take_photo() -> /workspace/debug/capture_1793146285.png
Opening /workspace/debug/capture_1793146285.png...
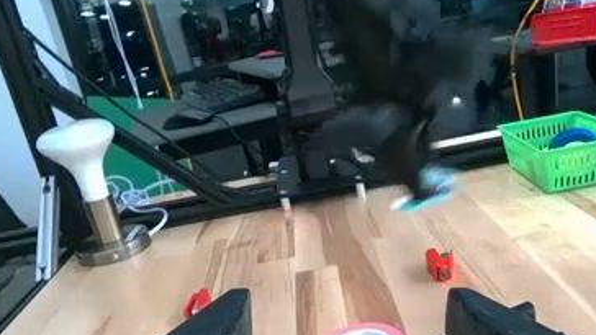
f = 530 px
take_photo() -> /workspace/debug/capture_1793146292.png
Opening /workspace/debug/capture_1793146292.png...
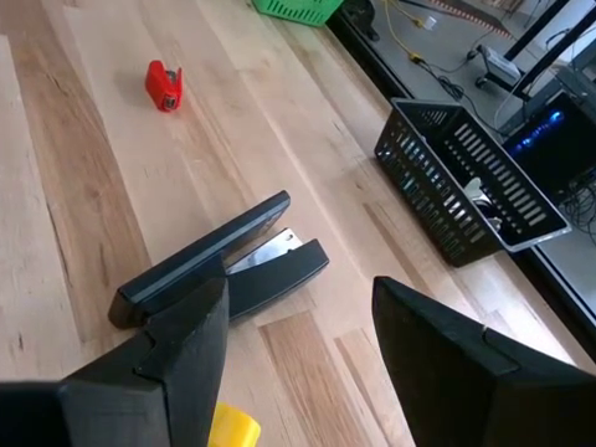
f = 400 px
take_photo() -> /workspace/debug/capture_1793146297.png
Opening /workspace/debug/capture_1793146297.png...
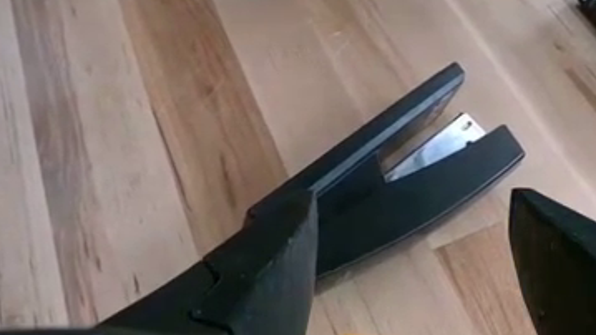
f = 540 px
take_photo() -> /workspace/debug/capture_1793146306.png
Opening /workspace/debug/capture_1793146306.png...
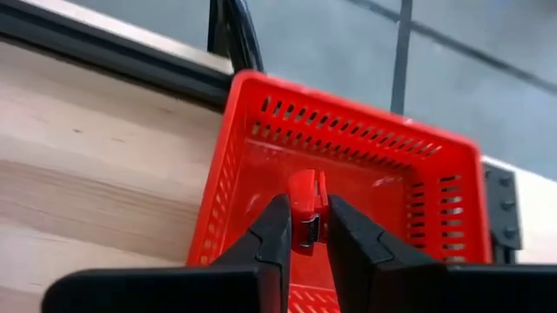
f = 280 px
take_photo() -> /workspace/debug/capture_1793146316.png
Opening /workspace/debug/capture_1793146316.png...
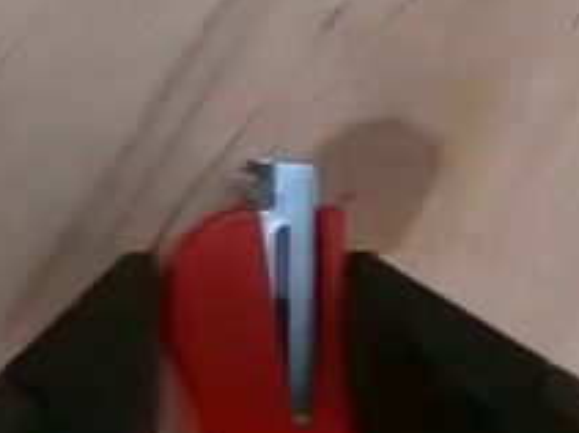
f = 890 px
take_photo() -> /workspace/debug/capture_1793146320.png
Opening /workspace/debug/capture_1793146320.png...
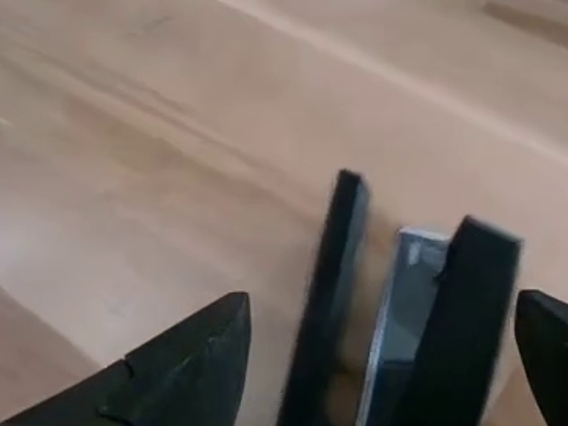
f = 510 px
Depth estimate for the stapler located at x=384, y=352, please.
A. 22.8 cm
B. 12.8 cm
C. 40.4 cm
B
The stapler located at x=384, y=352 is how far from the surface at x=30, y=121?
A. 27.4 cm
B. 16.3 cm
B
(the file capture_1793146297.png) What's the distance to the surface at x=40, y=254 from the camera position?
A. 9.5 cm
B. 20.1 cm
B
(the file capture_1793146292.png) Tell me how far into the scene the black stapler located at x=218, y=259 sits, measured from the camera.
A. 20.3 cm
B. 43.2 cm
A
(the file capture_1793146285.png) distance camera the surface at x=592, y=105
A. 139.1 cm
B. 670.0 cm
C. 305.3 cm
C
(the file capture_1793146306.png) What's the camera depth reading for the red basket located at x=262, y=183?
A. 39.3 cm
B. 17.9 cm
B
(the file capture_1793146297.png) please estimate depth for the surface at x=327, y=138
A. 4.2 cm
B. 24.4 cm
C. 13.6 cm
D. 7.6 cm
B
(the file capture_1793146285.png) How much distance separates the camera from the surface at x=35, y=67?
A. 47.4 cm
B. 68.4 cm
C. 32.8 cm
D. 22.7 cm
B
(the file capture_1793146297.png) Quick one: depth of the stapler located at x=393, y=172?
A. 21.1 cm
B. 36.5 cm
A
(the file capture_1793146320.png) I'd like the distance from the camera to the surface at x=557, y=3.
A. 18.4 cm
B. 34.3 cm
A
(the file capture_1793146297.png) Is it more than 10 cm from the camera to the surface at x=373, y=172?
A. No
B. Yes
B
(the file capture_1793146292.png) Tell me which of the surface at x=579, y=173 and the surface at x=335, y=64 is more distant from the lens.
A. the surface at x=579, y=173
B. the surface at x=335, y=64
A
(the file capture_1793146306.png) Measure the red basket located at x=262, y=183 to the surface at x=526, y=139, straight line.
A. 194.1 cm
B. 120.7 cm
A
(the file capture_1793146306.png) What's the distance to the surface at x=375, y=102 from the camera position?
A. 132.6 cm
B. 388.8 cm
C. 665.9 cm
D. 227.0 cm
A
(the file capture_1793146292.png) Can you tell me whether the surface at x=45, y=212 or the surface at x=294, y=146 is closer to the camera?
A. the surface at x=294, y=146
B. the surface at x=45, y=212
B
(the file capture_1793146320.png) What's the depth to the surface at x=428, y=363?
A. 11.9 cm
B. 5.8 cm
A
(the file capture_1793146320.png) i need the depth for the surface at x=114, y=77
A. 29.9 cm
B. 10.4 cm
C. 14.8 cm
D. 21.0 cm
D
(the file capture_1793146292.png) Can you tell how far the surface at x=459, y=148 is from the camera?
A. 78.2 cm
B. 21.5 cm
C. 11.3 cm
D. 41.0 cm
D
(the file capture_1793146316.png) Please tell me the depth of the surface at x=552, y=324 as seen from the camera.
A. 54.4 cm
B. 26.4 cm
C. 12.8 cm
C
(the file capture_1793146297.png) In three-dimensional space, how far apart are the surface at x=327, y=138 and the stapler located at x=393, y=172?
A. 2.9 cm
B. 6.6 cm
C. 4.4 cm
C
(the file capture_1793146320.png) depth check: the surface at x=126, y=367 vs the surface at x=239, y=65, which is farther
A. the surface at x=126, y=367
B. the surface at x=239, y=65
B
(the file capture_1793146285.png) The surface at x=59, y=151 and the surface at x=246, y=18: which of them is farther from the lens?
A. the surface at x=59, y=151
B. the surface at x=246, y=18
B
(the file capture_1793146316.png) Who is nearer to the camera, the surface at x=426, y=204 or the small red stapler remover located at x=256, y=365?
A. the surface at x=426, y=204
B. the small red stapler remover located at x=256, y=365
B
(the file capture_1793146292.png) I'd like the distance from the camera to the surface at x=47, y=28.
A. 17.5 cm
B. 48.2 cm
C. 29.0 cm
C
